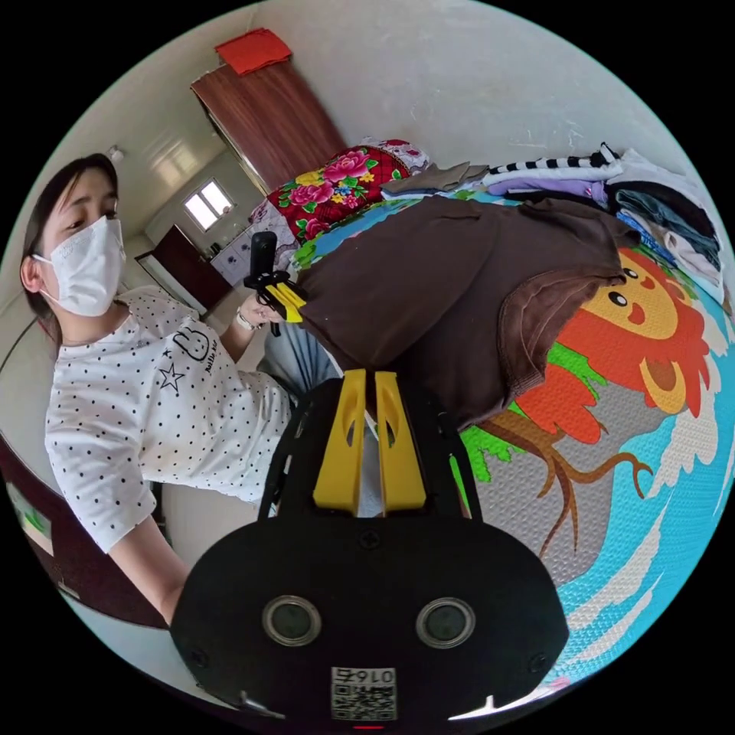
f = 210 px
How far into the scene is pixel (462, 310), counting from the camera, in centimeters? About 23.8 cm.
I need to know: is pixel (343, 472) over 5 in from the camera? No.
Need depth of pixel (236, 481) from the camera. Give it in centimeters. About 35.3 cm.
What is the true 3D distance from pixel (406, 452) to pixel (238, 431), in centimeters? About 38.6 cm.
